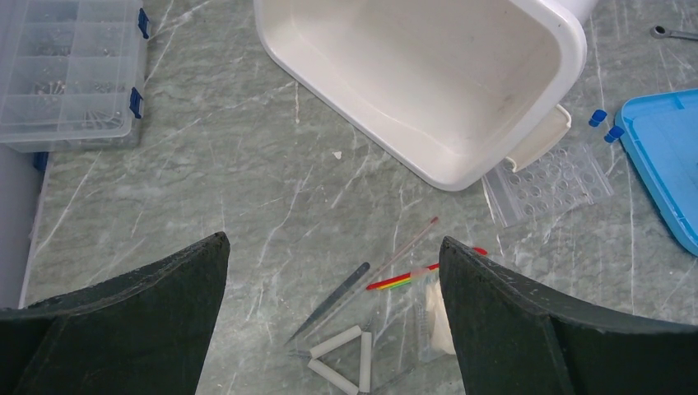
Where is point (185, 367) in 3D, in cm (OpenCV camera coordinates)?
(-5.0, 5.2, 10.9)

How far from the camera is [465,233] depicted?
419mm

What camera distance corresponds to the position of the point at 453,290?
0.417 ft

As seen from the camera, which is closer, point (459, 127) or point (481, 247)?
point (481, 247)

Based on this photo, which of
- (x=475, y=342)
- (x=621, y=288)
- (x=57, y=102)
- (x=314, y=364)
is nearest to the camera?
(x=475, y=342)

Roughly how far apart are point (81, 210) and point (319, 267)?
26.5cm

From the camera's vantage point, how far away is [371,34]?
1.624 feet

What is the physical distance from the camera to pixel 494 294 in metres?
0.09

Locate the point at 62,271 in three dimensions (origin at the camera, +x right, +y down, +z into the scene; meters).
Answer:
(-0.290, 0.074, 0.358)

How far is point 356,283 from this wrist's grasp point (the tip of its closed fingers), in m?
0.25

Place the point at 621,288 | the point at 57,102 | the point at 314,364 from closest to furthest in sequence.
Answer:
the point at 314,364 < the point at 57,102 < the point at 621,288

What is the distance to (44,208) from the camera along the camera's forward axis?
1.242ft

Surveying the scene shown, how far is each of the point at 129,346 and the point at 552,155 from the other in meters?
0.51

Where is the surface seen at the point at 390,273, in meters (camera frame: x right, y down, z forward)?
(0.047, 0.081, 0.392)

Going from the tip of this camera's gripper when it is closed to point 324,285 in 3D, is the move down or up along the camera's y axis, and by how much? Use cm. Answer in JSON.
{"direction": "down", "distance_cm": 7.4}

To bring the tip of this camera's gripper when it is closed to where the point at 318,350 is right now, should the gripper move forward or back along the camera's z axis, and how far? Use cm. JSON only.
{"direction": "forward", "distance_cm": 19.8}

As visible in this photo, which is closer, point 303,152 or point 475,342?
point 475,342

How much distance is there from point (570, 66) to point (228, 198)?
0.34 meters

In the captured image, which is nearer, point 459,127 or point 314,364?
point 314,364

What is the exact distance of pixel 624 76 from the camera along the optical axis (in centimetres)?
53.7

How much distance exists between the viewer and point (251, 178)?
0.41 m

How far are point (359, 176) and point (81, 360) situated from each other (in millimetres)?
374

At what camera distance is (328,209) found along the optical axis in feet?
1.35

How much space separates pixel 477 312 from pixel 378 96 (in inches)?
15.96

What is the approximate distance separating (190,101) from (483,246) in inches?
15.68

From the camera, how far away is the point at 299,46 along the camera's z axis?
1.560 feet

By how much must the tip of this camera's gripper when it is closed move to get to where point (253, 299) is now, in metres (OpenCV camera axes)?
(-0.091, 0.086, 0.218)
